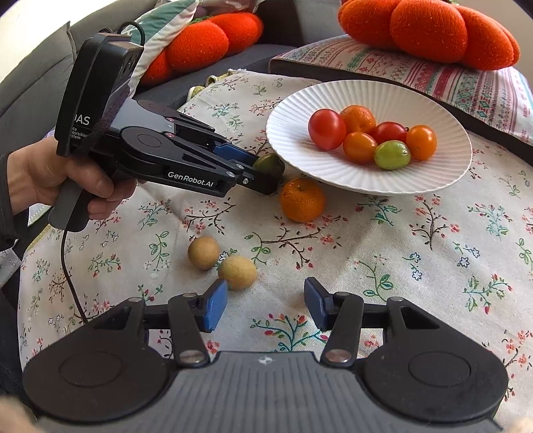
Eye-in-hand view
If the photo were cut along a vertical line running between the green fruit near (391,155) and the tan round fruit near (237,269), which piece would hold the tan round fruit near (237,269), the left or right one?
Left

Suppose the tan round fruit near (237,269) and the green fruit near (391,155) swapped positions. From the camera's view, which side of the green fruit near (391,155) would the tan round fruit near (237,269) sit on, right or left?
Right

